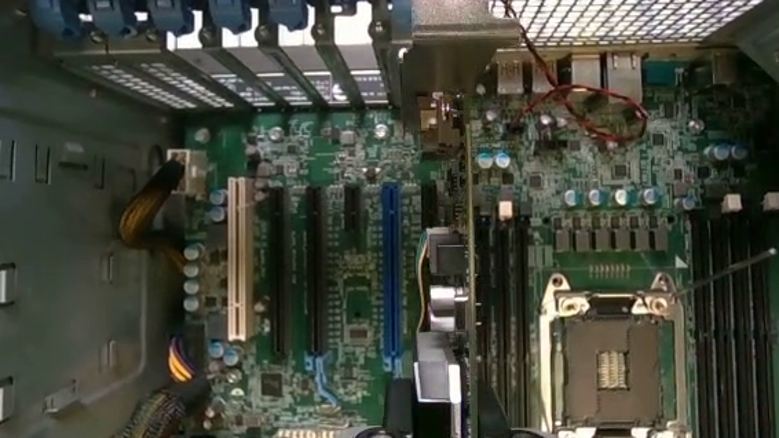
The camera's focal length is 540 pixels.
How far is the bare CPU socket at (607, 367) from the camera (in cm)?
28.4
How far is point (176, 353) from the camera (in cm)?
26.6
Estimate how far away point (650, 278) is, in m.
0.288
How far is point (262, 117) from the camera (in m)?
0.304
